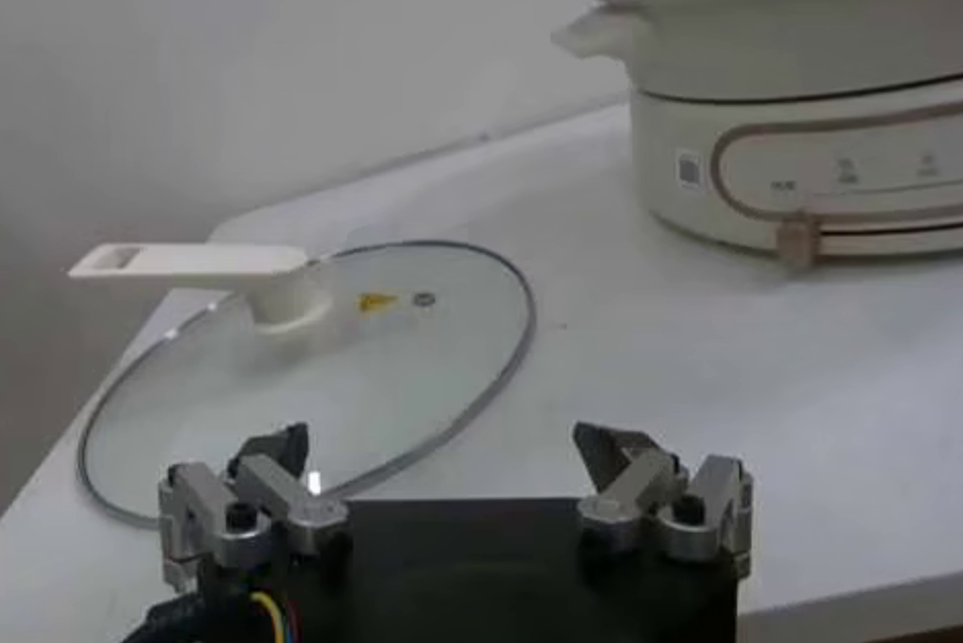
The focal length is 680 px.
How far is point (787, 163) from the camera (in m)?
0.33
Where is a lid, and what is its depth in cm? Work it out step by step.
Location: (387, 374)
Edge pixels: (83, 478), (531, 299)
Size in pixels = √((531 − 83)² + (478 − 299)²) = 482 px
Physical size ≈ 27.5 cm
Depth = focal length × physical size / size in pixels = 680 × 27.5 / 482 = 38.8 cm
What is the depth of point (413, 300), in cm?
42.3
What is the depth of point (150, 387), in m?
0.45
